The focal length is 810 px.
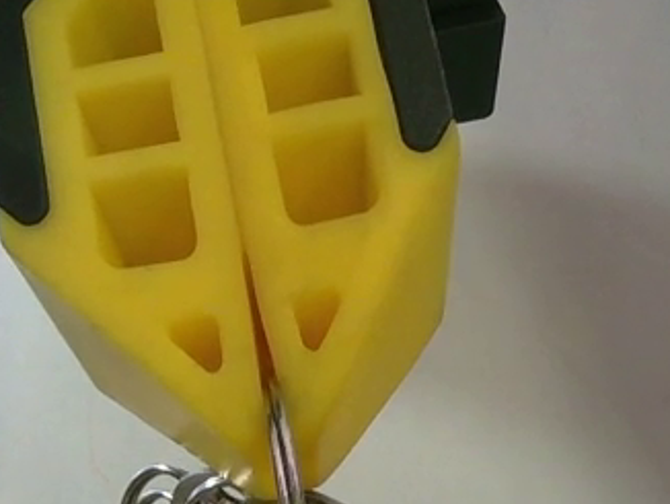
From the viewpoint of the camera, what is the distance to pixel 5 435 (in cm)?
31.3

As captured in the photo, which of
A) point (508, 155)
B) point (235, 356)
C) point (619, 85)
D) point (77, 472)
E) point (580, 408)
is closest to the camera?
point (235, 356)

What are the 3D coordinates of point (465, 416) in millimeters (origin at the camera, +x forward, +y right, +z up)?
(325, 52, -66)

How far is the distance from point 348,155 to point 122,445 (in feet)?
0.826

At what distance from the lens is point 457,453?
1.029ft

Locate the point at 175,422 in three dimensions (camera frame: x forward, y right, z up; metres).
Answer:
(0.087, -0.018, -0.019)

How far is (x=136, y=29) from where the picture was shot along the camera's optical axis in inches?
3.85

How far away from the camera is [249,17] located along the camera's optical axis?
9.9 centimetres

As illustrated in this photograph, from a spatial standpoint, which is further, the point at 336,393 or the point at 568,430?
the point at 568,430

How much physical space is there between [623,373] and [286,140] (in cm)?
28.7

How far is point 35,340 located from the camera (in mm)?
341

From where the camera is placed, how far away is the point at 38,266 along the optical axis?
0.274ft

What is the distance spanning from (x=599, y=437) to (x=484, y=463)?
0.158ft

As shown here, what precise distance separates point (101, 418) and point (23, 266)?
25.1 cm

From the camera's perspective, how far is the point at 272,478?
0.082 meters

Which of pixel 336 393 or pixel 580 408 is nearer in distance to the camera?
pixel 336 393

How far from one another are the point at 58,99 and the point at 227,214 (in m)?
0.024

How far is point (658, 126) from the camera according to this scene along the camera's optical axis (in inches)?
17.23

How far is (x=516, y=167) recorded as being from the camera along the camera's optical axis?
1.362 feet

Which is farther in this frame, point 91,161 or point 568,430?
point 568,430

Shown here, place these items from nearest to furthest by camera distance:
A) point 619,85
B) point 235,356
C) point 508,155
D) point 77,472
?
point 235,356 → point 77,472 → point 508,155 → point 619,85

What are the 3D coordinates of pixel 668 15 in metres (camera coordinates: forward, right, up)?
(0.502, 0.202, 0.143)

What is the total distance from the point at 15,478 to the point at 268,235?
0.261m
